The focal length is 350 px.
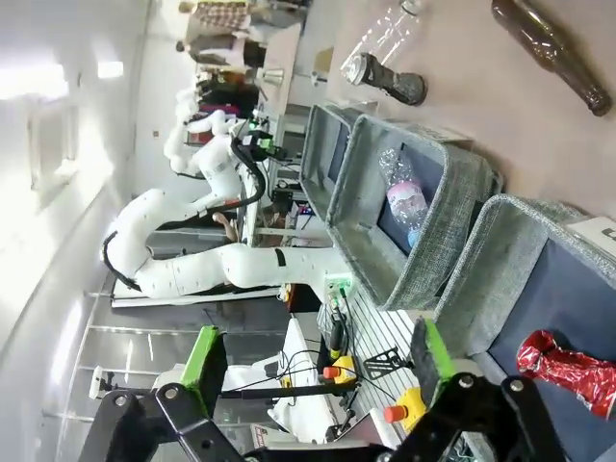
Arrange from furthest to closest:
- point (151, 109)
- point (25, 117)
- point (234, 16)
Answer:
1. point (151, 109)
2. point (234, 16)
3. point (25, 117)

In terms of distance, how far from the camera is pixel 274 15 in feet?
15.153

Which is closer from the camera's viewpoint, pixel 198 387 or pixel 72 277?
pixel 198 387

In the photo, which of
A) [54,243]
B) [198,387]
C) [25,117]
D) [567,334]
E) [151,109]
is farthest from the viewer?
[151,109]

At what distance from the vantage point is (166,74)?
4.881 metres

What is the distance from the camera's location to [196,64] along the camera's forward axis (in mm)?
4885

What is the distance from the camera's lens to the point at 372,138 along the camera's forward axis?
59.7 centimetres

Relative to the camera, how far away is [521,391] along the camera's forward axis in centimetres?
8.5

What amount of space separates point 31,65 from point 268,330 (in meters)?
3.821

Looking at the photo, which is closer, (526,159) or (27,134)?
(526,159)

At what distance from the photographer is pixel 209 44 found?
469.2 centimetres

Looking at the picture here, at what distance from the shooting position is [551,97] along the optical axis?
0.984ft

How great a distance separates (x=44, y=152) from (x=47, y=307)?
144.0 centimetres

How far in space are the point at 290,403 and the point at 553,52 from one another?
4.694 feet

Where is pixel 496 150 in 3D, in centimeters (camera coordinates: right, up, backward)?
(24.0, 11.2, -39.3)

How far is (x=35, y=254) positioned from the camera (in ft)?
7.823

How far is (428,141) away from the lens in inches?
15.17

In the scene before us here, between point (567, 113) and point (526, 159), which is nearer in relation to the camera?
point (567, 113)

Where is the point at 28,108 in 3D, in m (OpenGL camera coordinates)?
(-2.357, 1.090, -2.094)

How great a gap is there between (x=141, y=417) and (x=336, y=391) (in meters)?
0.811

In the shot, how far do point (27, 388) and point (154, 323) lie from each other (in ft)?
5.707

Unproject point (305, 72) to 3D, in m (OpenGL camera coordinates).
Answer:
(-0.028, 1.503, -2.930)

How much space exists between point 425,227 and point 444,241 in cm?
3.3
